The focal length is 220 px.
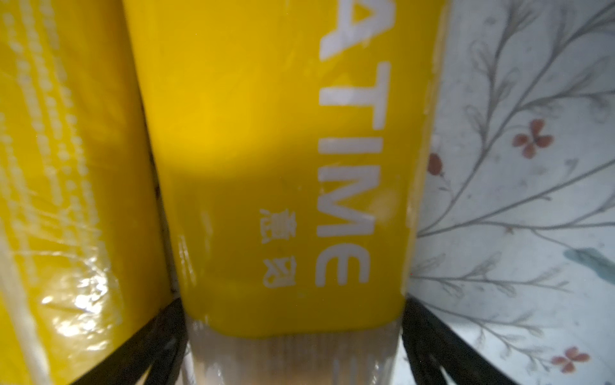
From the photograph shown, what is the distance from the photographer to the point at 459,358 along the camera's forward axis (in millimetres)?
65

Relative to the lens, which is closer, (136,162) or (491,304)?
(136,162)

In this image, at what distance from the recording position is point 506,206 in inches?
3.17

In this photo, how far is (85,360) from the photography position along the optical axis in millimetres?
74

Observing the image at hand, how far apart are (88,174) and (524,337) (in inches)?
6.99

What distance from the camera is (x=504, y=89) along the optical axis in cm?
7.0

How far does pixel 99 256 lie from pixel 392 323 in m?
0.096

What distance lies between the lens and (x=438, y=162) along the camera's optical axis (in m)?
0.077

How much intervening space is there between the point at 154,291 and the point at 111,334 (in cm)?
1.6

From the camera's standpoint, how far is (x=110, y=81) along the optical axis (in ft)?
0.197

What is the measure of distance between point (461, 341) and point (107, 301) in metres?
0.117

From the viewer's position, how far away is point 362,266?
0.196 feet

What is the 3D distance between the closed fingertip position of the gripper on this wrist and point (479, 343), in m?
0.086

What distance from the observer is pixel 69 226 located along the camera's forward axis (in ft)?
0.205

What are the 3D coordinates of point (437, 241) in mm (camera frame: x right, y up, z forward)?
(57, -20, 86)

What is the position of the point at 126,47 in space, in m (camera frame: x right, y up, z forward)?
(-0.049, 0.038, 0.062)

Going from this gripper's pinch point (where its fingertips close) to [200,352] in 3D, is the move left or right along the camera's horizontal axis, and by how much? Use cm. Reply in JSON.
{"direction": "left", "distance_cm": 3.1}

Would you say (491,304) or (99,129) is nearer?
(99,129)

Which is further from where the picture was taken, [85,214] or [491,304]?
[491,304]

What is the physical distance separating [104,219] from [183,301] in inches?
1.33

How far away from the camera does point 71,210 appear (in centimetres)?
6.2

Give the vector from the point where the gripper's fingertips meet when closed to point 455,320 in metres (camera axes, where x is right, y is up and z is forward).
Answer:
(0.072, -0.005, 0.001)

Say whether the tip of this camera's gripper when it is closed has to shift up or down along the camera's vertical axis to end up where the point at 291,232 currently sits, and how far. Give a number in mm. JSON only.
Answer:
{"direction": "up", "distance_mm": 40}

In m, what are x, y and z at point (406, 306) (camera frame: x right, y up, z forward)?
(0.047, -0.047, 0.092)
